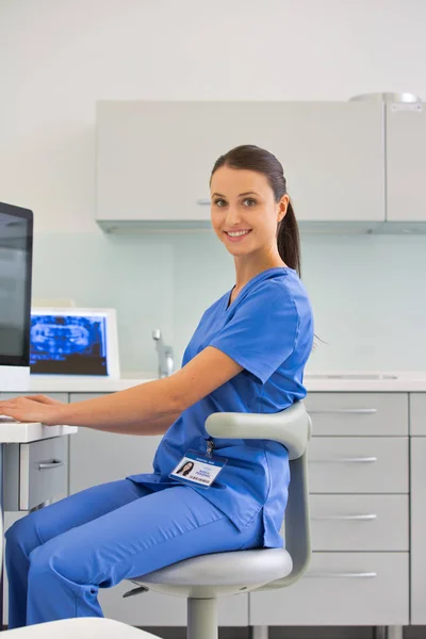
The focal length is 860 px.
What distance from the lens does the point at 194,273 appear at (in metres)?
3.44

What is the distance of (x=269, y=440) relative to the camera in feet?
5.19

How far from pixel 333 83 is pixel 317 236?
0.62 metres

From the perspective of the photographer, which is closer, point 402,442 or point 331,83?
point 402,442

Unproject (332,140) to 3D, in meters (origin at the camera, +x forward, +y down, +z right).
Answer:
(3.14, -0.66, 0.44)

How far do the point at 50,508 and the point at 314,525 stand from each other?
4.28 feet

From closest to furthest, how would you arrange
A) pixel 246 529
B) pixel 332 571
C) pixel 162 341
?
pixel 246 529 < pixel 332 571 < pixel 162 341

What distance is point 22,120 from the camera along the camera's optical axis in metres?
3.45

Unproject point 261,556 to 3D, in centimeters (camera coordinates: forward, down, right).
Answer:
(151, 42, 9)

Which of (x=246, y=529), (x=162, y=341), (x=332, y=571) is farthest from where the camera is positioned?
(x=162, y=341)

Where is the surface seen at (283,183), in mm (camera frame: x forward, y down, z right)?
(1794, -284, 148)

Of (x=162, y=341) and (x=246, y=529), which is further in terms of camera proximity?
(x=162, y=341)

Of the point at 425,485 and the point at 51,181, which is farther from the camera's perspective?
the point at 51,181

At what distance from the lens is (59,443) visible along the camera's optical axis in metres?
1.83

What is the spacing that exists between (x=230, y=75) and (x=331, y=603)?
2051 millimetres

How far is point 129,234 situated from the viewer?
344cm

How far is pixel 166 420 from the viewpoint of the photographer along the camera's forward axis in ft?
6.22

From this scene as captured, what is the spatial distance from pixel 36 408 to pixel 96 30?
233cm

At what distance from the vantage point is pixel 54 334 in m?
3.14

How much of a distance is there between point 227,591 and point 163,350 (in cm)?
169

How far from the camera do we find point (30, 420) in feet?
4.99

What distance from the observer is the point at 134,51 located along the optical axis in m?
3.46

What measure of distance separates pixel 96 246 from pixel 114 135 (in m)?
0.50
